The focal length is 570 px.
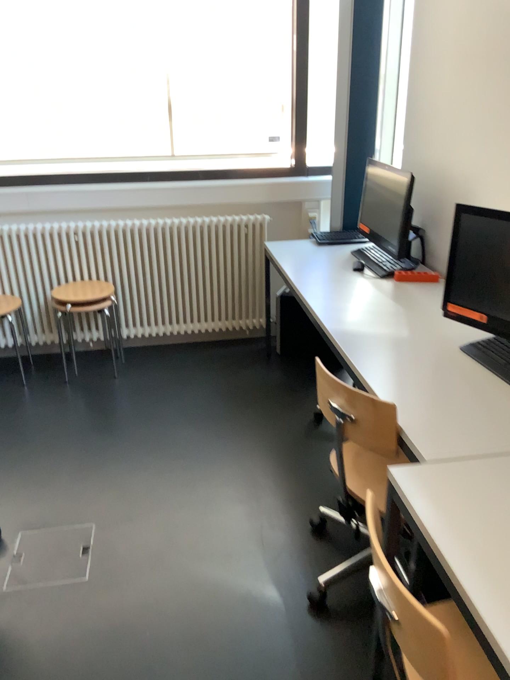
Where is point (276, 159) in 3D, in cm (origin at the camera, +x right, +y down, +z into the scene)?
(14, -110, 361)

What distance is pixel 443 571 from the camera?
1055mm

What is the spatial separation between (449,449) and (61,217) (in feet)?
8.96

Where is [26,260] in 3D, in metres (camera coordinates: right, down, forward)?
(-1.35, -0.43, 3.38)

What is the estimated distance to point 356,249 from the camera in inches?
119

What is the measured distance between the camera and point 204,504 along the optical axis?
2.30m

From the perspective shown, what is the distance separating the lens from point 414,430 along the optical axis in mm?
1473

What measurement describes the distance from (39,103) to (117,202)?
71 cm

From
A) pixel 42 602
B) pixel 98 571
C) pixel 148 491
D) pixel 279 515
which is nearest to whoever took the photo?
pixel 42 602

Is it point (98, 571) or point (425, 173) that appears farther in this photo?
point (425, 173)

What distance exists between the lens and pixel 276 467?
8.24 feet

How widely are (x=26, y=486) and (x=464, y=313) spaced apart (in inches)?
74.7

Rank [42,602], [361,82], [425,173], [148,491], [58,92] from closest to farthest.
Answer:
[42,602] → [148,491] → [425,173] → [361,82] → [58,92]

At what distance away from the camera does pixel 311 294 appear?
7.99 ft

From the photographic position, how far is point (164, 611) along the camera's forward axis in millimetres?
1821

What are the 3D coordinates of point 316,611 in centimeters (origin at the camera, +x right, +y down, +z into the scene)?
(20, 89, 181)

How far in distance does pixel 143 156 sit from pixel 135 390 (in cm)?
144

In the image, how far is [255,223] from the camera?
3.53 meters

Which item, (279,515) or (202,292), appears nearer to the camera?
(279,515)

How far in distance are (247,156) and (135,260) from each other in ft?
3.17

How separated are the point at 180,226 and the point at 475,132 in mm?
1778

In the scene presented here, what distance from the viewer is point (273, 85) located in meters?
3.49
